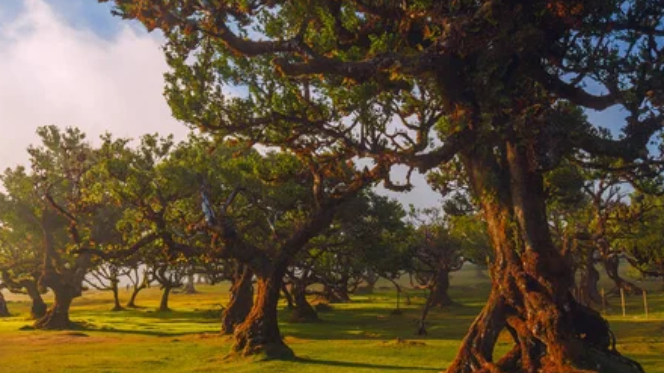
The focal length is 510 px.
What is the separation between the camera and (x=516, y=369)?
589 inches

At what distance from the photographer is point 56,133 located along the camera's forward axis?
196 ft

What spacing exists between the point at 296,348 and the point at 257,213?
10.9m

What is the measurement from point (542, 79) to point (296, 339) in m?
24.4

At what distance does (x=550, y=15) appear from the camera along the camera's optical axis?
1391 cm

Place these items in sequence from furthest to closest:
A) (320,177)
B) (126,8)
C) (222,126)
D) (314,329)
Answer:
(314,329) > (320,177) > (222,126) > (126,8)

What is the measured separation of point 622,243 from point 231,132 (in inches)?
1369

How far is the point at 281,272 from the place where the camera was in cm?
2541

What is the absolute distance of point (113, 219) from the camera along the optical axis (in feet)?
159

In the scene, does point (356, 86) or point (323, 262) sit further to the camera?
point (323, 262)

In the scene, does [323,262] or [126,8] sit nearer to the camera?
[126,8]

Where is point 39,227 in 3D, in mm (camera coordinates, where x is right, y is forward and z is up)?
(-28769, 49680, -3997)

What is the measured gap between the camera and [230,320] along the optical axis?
37132 mm

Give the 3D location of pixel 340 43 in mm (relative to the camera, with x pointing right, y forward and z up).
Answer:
(266, 16850, 4759)

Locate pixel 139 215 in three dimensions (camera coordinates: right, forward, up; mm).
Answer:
(-9784, 25805, -1444)

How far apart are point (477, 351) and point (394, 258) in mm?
25464

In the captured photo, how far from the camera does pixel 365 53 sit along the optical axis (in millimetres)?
17336

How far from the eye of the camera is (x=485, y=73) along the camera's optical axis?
46.6ft

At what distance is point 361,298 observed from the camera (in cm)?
7889

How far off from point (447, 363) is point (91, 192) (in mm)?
19588

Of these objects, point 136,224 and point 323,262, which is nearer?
point 136,224

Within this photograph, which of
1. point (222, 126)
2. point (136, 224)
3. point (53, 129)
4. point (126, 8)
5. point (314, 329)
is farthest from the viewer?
point (53, 129)

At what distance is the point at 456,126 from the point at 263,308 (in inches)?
547
